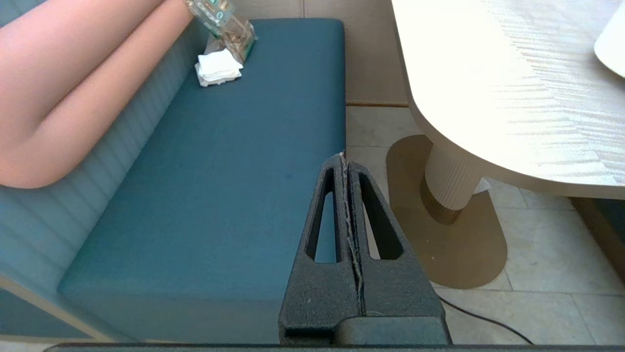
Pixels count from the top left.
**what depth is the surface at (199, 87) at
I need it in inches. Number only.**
39.7

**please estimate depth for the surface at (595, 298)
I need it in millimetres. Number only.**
1025

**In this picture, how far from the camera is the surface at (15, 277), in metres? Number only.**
0.534

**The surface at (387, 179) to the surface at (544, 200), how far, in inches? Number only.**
24.7

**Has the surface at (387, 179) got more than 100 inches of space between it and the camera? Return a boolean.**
False

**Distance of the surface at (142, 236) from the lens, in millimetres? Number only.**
639

